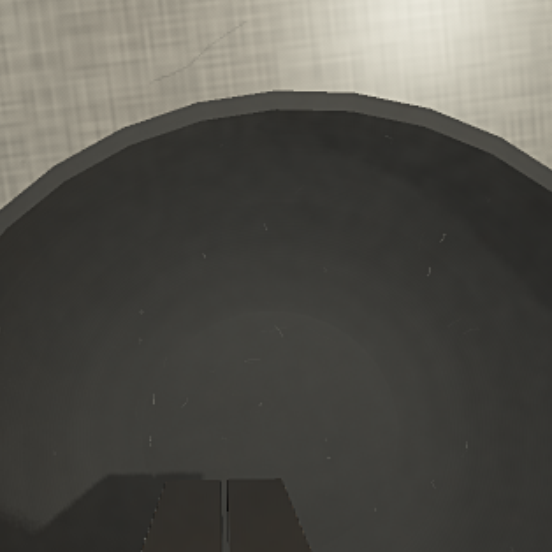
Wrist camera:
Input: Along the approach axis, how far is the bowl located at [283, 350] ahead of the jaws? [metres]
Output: 0.035 m
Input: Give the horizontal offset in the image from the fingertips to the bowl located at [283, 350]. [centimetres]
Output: Right: 1.3 cm
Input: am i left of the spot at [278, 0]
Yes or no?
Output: Yes
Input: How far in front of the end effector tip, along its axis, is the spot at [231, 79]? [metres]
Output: 0.037 m
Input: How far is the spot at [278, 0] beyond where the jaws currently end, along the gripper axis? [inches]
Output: 1.4 in
